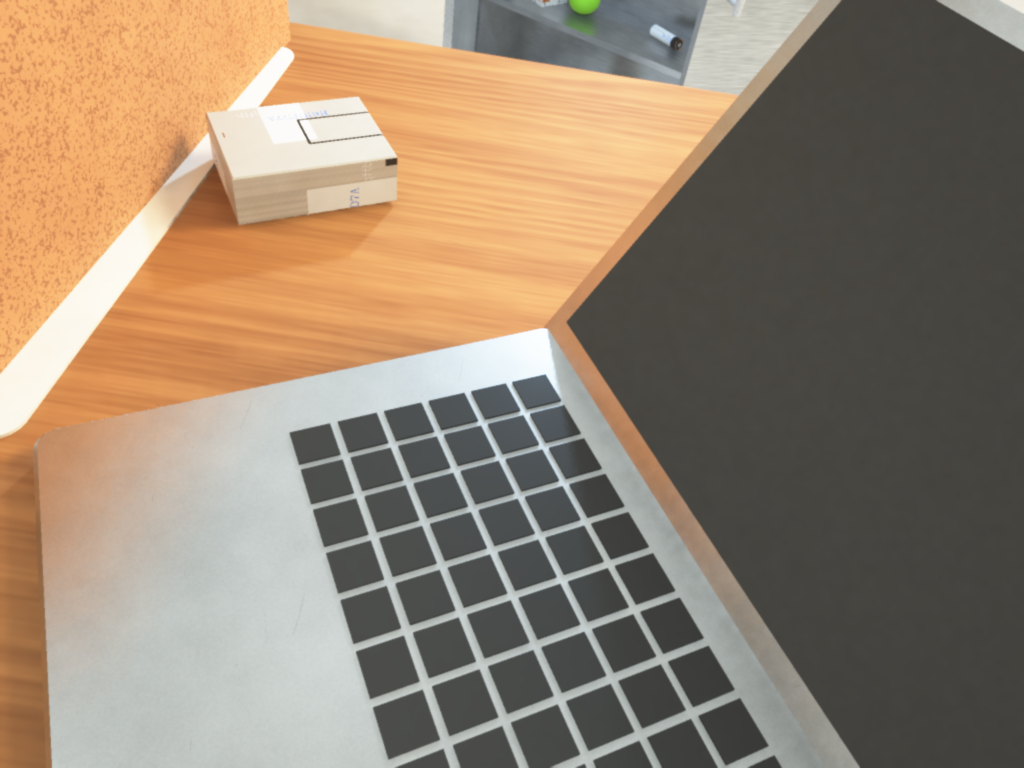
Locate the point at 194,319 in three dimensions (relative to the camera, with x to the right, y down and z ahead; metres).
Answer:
(-0.145, -0.029, 0.368)

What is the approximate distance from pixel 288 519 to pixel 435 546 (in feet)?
0.175

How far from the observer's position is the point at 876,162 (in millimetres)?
276

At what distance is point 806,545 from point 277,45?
476 mm

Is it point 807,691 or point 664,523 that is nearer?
point 807,691

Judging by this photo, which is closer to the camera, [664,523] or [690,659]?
[690,659]

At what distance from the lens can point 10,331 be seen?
332mm

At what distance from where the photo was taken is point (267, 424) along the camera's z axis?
31.6cm

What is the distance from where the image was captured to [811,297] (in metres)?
0.283

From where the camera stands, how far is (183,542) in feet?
0.909

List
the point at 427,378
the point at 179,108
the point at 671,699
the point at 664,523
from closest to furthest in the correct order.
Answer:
the point at 671,699
the point at 664,523
the point at 427,378
the point at 179,108

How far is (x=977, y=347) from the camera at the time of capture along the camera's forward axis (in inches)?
9.52

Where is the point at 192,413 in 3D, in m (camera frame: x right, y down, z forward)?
(-0.125, 0.012, 0.316)

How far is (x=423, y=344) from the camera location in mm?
375

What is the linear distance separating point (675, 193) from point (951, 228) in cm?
11.2

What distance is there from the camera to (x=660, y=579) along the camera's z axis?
0.288 metres

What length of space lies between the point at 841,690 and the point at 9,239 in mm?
346

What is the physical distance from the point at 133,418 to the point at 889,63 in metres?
0.305

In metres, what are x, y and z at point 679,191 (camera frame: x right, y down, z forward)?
(0.069, -0.080, 0.334)

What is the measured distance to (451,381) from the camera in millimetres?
344

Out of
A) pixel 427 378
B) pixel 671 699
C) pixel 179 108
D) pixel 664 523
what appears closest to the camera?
pixel 671 699

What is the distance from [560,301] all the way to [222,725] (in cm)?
24.8

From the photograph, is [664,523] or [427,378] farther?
[427,378]
